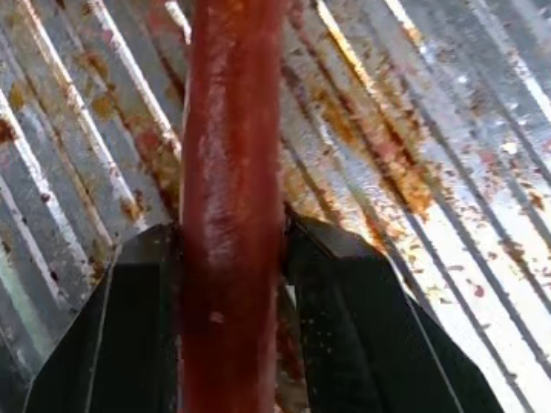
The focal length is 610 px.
> depth of the sausage at [232, 281]
I need it in m. Format: JSON
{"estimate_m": 0.094}
> Tell me how far into the scene the point at [34, 49] sits, measured from the camera. I need it in m. Format: JSON
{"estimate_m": 0.114}
> The point at [321, 404] is how far from the sausage at [232, 281]? I need it in m. Format: JSON
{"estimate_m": 0.023}
> what depth is the point at [321, 404] at
I need it in m. Format: JSON
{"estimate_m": 0.081}
> Please estimate how far the point at [57, 399] lies from the point at [452, 349]. I need it in m. Format: JSON
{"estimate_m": 0.043}
